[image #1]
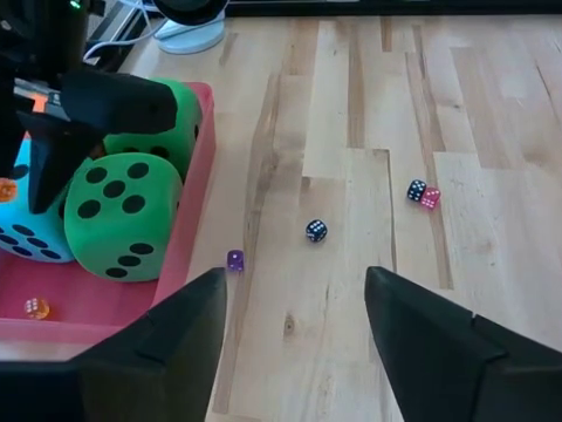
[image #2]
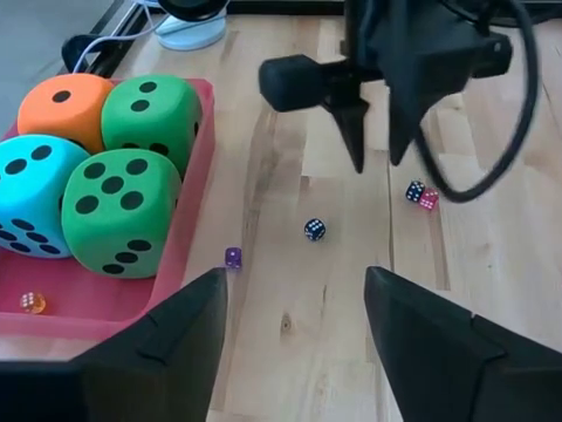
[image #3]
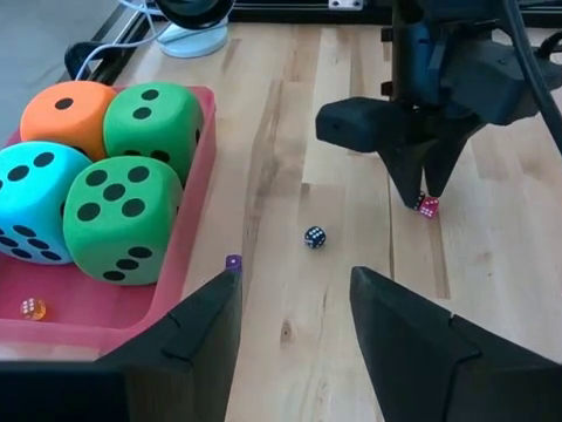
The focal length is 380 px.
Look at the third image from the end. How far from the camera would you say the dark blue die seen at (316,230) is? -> Close to 330 millimetres.
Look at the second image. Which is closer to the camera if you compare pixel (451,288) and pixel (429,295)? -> Pixel (429,295) is closer.
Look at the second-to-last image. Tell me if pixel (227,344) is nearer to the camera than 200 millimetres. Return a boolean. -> False
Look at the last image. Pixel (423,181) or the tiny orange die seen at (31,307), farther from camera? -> Pixel (423,181) sits farther back.
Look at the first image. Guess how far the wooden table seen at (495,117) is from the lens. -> It's roughly 420 millimetres from the lens.
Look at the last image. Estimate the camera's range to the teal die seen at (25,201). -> 275 millimetres from the camera.
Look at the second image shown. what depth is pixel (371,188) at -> 371 millimetres.
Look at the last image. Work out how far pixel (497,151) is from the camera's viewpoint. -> Looks like 403 millimetres.
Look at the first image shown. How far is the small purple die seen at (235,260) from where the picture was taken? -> About 317 millimetres from the camera.
